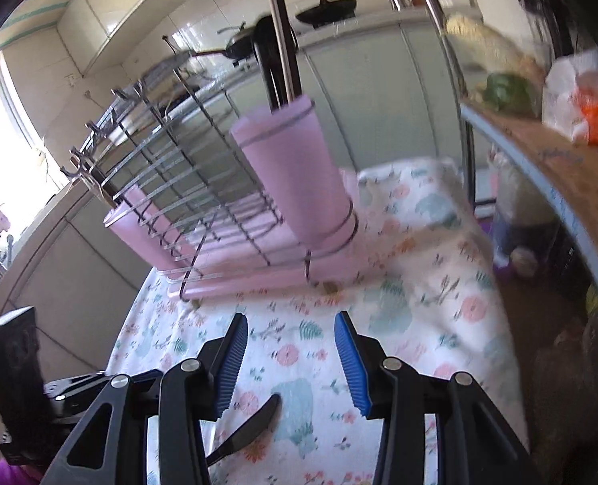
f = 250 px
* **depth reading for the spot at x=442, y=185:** 24.0 centimetres
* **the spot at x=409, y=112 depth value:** 82.8 centimetres
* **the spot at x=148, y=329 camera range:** 30.9 centimetres
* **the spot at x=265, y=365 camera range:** 19.8 centimetres
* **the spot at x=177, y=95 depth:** 106.9 centimetres
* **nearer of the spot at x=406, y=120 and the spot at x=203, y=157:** the spot at x=406, y=120
